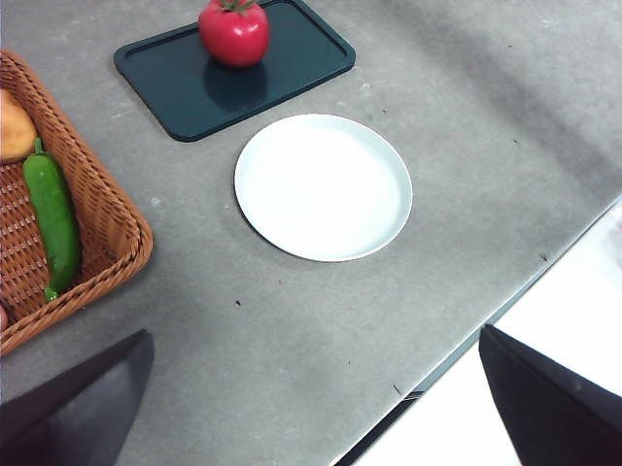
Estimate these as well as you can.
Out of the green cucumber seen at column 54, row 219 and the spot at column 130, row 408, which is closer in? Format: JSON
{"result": "spot at column 130, row 408"}

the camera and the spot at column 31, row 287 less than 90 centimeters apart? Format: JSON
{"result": true}

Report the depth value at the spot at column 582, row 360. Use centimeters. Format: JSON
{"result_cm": 41.6}

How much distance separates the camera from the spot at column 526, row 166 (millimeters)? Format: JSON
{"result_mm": 531}

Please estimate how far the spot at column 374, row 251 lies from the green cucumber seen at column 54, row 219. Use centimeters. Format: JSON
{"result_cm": 29.0}

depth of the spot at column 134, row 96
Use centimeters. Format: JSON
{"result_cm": 50.2}

